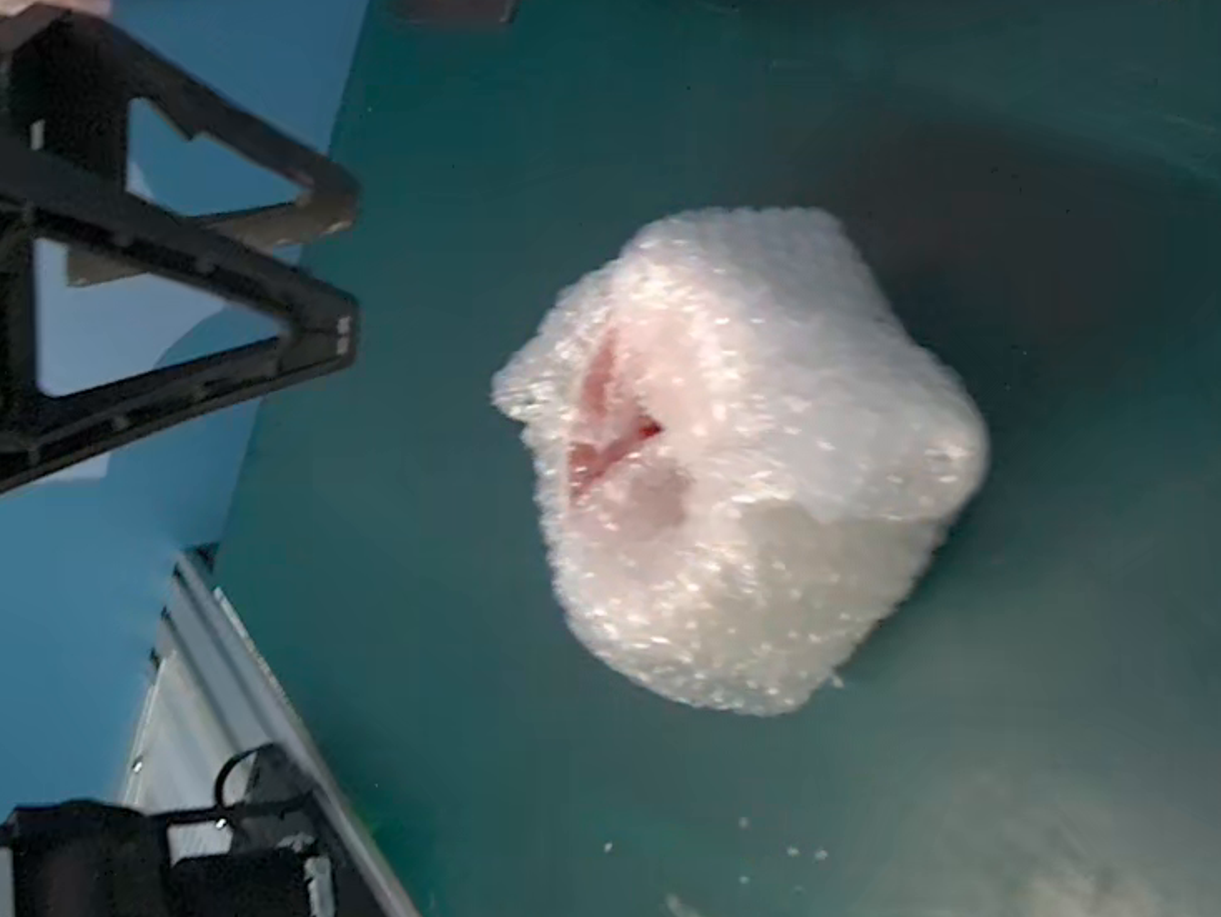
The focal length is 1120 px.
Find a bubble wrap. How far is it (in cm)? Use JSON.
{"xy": [756, 440], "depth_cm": 24.7}
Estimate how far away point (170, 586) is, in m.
0.781
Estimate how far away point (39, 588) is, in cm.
73.6
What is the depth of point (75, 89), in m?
0.256
